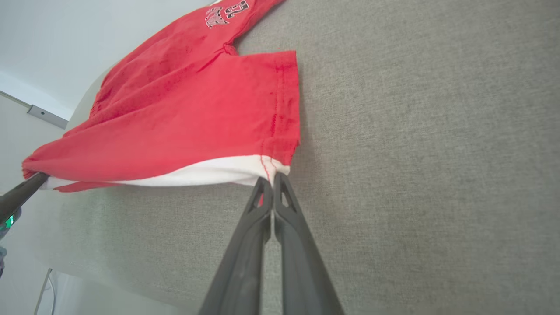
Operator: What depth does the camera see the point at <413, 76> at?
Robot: 149 mm
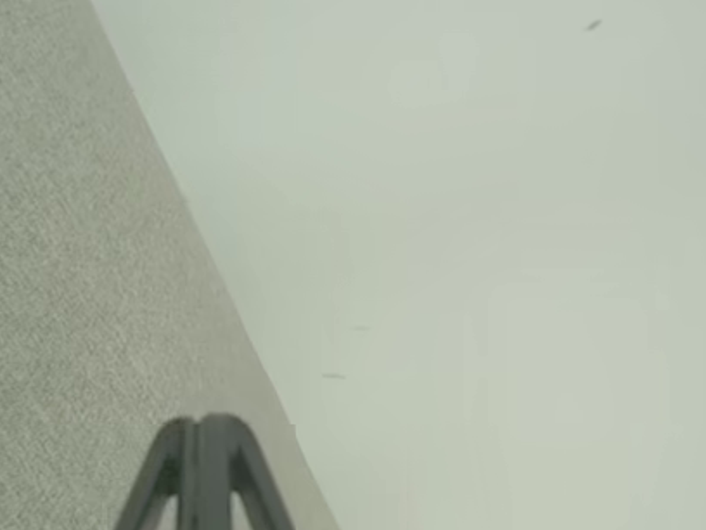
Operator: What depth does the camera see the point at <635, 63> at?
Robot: 637 mm
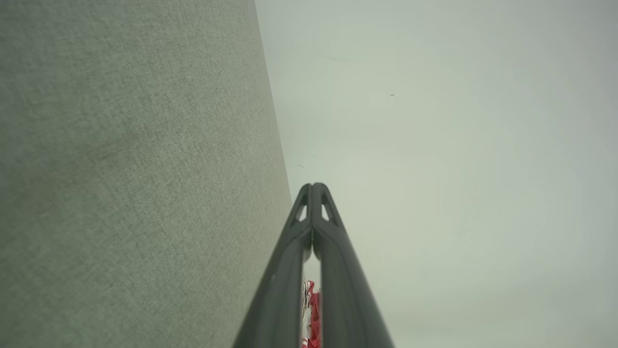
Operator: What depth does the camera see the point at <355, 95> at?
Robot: 479 mm
